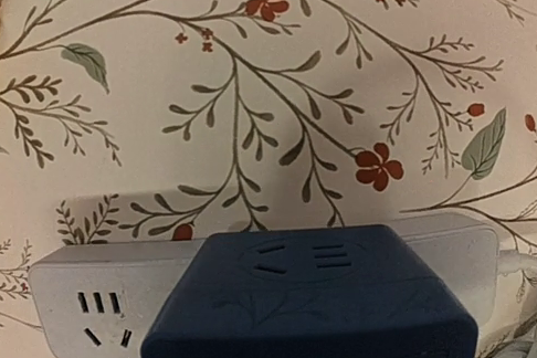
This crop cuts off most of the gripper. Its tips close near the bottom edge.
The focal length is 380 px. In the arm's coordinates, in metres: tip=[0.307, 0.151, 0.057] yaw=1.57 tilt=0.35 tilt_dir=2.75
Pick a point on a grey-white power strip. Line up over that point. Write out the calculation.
Grey-white power strip: pixel (101, 295)
Spot straight below the gripper: (292, 280)
Offset right in the image: about -0.068 m
Offset up in the image: about 0.007 m (measured parallel to the ground, though from here the point appears below the landing spot)
Image right, in the arm's axes = (cos(yaw), sin(yaw)) = (cos(1.57), sin(1.57)) = (0.001, 1.000)
Image up, in the arm's axes = (-sin(yaw), cos(yaw)) = (-1.000, 0.001)
Move = offset right * image right + offset up * image up = -0.068 * (0.001, 1.000) + 0.007 * (-1.000, 0.001) = (-0.007, -0.068) m
New position = tip + move = (0.307, 0.151) + (-0.007, -0.068) = (0.300, 0.083) m
Distance to move = sqrt((-0.007)^2 + (-0.068)^2) = 0.068 m
Lined up before moving (within 0.02 m)? 0.068 >= 0.02, so no
